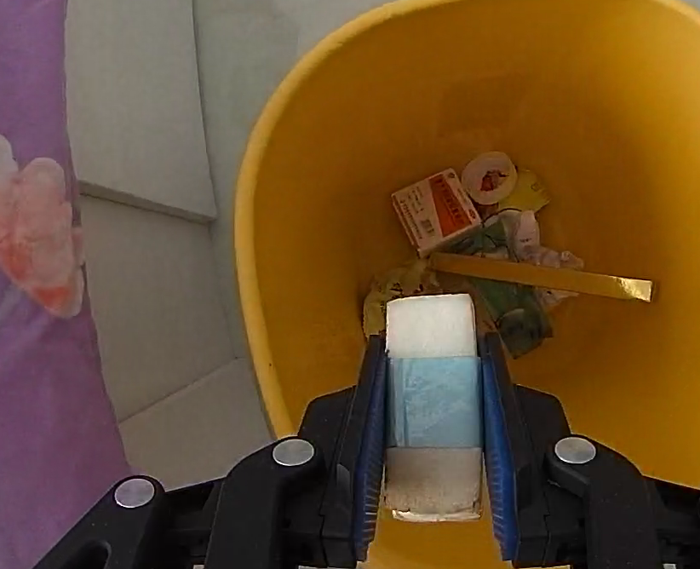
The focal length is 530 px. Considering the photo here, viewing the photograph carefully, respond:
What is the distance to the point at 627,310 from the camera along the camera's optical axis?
0.992 ft

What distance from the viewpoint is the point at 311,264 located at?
0.227 m

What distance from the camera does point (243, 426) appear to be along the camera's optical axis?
0.505 m

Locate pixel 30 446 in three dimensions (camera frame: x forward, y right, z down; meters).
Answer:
(0.140, -0.104, 0.054)

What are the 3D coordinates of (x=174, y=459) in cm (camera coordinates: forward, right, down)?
(35.7, -13.2, 13.0)

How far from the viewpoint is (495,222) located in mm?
348

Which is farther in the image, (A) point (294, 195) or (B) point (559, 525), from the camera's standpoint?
(A) point (294, 195)

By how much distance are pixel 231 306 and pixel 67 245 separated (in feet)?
1.233

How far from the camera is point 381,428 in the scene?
9.8 centimetres

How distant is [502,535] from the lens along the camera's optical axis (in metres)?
0.074

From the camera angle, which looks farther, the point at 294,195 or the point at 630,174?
the point at 630,174

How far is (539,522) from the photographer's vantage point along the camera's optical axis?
0.225 ft

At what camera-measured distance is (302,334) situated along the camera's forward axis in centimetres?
20.1

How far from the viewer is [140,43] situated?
39.6cm

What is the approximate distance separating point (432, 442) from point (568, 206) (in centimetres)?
29.7

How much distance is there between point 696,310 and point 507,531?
0.222 meters

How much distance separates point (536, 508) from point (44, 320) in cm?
15.9

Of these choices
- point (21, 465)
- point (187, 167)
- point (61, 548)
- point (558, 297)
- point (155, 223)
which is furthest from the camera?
point (187, 167)

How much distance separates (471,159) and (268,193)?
0.742 ft

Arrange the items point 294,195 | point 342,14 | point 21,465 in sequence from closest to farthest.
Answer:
point 21,465, point 294,195, point 342,14

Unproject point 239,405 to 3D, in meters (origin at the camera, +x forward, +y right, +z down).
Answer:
(0.513, -0.113, 0.122)

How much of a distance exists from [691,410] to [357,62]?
8.48 inches

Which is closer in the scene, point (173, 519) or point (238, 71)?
point (173, 519)
